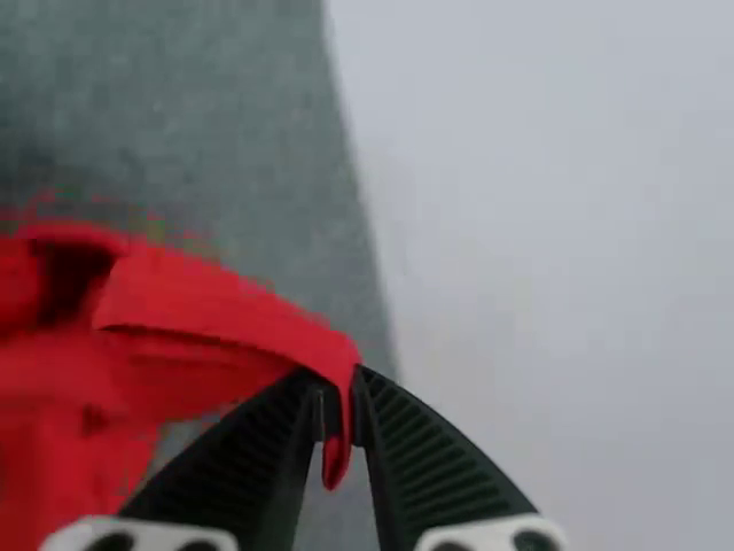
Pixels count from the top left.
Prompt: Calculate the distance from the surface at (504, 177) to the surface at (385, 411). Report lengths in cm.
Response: 34.6 cm

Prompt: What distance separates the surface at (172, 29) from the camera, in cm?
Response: 35.8 cm

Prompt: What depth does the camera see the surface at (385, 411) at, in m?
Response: 0.109 m

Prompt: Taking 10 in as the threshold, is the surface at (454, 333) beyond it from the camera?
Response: yes

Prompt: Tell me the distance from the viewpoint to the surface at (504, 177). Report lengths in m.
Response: 0.422 m

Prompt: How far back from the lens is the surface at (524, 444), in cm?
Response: 46.3 cm

